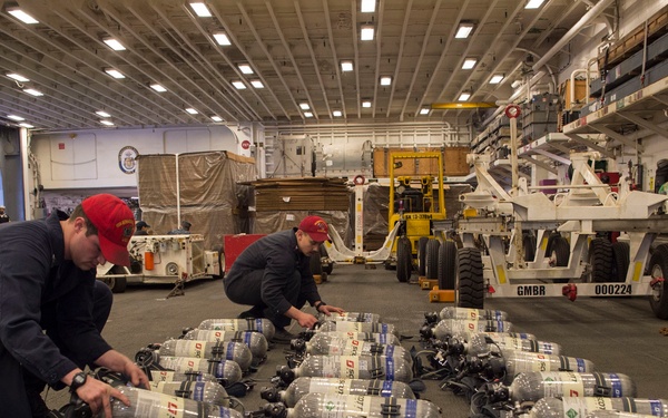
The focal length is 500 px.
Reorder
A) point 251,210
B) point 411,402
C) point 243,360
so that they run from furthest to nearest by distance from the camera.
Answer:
point 251,210, point 243,360, point 411,402

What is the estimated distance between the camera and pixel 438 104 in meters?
18.6

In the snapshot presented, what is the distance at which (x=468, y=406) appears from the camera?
3.58 m

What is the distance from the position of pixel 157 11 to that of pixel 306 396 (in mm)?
9604

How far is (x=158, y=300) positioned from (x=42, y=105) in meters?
13.5

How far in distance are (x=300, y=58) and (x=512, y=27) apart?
568 cm

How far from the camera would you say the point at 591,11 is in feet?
32.2

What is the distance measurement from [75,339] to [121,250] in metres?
0.80

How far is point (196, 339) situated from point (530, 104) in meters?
10.4

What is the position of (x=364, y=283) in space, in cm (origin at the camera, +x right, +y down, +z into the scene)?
(63, 152, 1015)

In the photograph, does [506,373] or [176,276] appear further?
[176,276]

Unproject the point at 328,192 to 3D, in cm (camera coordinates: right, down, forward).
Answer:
(-12, -40, 1198)

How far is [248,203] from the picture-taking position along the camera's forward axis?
13.5 metres

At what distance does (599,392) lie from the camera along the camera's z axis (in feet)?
10.2

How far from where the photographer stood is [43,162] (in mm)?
23609

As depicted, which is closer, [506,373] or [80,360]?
[80,360]

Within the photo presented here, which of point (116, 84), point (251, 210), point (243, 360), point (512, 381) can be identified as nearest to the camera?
point (512, 381)

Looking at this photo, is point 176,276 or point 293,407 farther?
point 176,276

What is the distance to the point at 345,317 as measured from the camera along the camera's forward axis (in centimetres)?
499

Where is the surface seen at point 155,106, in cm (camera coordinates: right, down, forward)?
(-682, -391, 1894)

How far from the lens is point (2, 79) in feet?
47.4

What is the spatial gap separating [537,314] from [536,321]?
18.3 inches

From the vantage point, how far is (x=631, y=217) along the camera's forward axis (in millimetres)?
5695
